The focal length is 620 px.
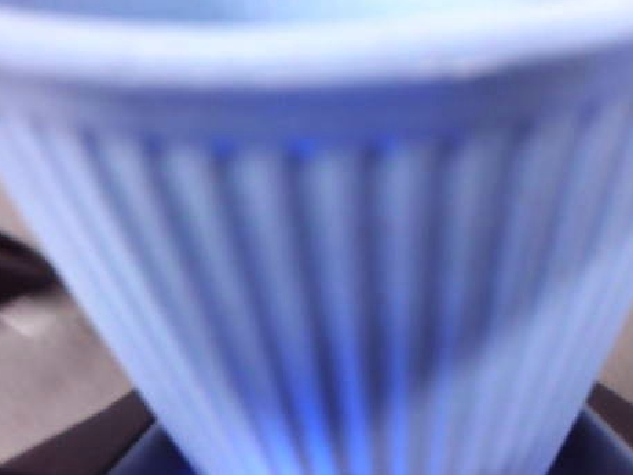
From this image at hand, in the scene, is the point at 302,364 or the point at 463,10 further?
the point at 463,10

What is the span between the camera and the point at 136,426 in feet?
0.273

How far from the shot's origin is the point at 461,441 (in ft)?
0.230

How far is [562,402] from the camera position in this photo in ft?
0.241

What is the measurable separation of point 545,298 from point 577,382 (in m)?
0.019

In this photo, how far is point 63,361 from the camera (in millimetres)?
426

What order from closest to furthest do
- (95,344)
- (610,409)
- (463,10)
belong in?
(610,409)
(463,10)
(95,344)

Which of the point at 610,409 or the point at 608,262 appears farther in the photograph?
the point at 610,409

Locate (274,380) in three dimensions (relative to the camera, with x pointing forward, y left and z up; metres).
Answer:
(0.065, 0.004, -0.015)

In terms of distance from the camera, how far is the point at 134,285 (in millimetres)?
62

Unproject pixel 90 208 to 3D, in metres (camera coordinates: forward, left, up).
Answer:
(0.058, 0.020, 0.003)

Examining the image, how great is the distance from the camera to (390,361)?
62 millimetres

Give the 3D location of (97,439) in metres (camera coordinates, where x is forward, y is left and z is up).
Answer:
(0.079, 0.027, -0.025)

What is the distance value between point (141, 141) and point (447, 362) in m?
0.036

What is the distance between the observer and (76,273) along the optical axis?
0.067 metres

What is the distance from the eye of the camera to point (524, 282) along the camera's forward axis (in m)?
0.059

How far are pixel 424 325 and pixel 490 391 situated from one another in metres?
0.013

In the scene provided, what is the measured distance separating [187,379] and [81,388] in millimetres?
378

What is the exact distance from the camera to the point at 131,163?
5.5 centimetres

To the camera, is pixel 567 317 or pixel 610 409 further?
pixel 610 409

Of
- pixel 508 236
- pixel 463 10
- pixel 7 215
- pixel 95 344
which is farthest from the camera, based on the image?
pixel 7 215

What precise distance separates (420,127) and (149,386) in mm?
45
